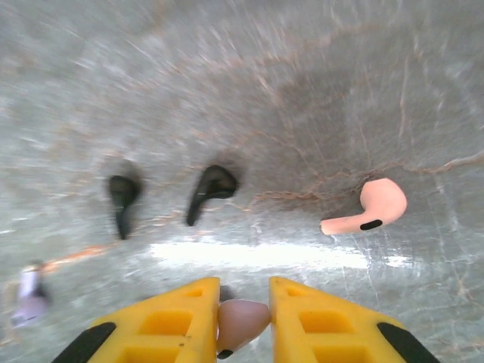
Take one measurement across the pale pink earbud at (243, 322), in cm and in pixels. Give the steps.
True size ≈ 1.3 cm
Opposite edges: (243, 300), (243, 345)
Size in the image = 345 - 300 = 45 px
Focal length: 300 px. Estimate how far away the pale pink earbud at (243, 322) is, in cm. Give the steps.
Depth = focal length * true size / size in the image = 300 * 1.3 / 45 = 8.7 cm
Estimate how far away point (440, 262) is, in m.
0.116
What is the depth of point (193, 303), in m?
0.072
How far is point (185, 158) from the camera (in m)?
0.128
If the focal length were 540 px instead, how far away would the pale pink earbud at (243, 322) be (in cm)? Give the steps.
Depth = focal length * true size / size in the image = 540 * 1.3 / 45 = 15.6 cm
